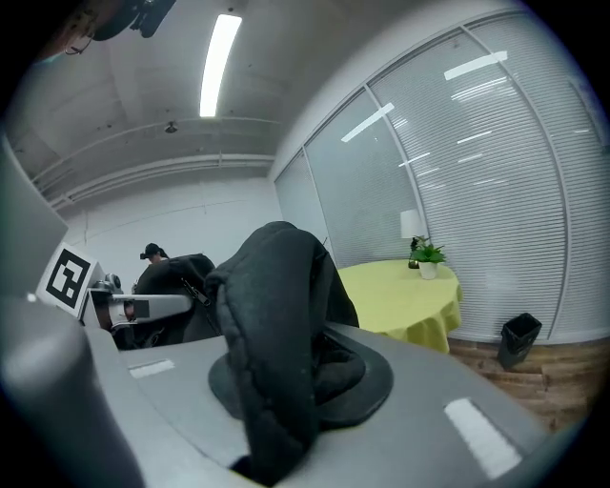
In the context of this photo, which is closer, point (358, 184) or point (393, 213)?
point (393, 213)

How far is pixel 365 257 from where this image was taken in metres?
1.467

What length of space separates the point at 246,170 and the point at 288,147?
116.2cm

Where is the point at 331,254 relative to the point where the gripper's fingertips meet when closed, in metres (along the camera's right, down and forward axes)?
(0.349, 0.085, 1.783)

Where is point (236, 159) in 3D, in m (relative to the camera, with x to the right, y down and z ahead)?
(-1.218, -1.509, 2.195)

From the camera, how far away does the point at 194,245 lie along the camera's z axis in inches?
83.38

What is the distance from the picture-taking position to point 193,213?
2161 mm

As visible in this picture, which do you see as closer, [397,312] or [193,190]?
[397,312]

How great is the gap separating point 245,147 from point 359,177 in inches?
96.38

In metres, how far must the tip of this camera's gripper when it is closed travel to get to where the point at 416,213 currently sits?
1.036

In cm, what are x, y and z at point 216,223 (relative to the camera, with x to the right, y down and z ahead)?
(-159.6, -38.1, 233.9)

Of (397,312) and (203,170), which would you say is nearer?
(397,312)

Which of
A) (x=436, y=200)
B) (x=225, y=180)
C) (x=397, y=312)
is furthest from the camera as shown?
(x=225, y=180)

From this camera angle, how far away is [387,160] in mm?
1044

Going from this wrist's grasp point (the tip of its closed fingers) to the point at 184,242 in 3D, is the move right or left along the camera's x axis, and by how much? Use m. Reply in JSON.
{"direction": "left", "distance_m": 2.066}

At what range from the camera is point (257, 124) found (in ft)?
7.246

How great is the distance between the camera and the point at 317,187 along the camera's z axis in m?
1.807

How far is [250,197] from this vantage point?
267.3 cm

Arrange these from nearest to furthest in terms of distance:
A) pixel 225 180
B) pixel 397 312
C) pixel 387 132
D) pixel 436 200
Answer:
pixel 397 312 → pixel 436 200 → pixel 387 132 → pixel 225 180

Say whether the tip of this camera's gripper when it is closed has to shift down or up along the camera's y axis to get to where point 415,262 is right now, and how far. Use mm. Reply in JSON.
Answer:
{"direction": "down", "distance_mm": 70}

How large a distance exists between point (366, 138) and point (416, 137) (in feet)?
1.532

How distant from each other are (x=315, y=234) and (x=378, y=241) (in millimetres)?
943

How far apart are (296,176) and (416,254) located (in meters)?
1.961

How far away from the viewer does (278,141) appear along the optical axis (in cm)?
227.1

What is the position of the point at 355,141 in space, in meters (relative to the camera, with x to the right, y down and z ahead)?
(0.499, -1.040, 1.227)

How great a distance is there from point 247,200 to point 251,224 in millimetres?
491

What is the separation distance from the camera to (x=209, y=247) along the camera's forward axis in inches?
87.79
